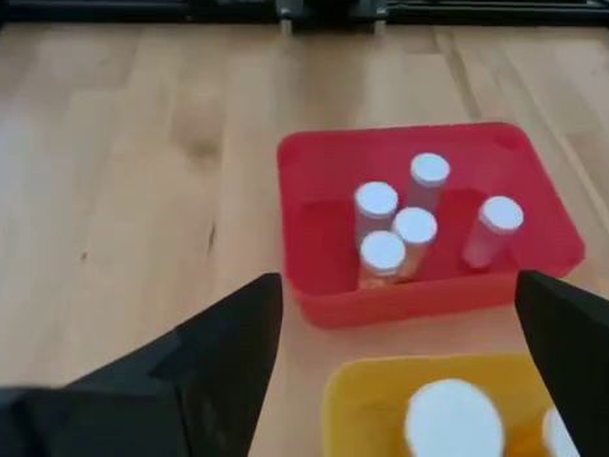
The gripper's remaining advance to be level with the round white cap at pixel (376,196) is 17.0 centimeters.
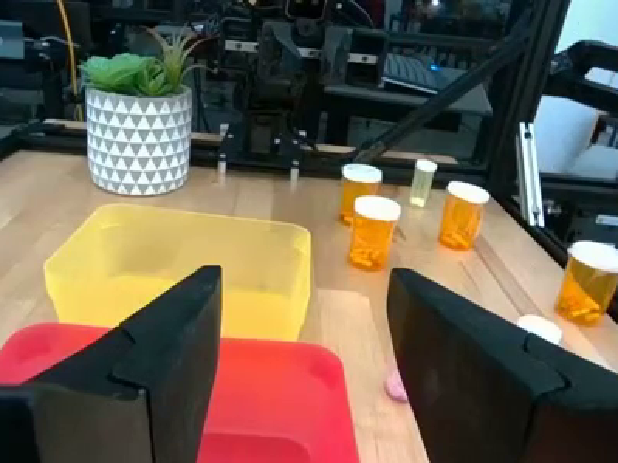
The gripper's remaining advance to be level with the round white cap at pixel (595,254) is 30.6 centimeters.
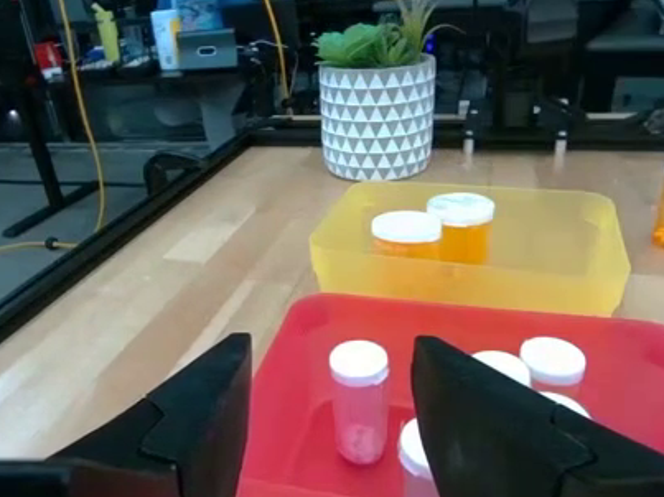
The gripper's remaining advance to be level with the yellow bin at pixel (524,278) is 17.8 centimeters.
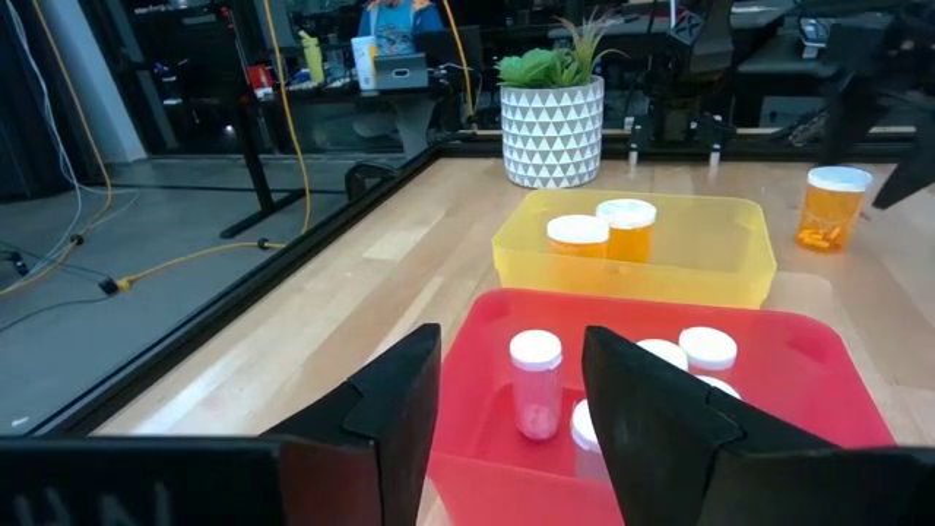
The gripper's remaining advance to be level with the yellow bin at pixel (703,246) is 28.2 centimeters.
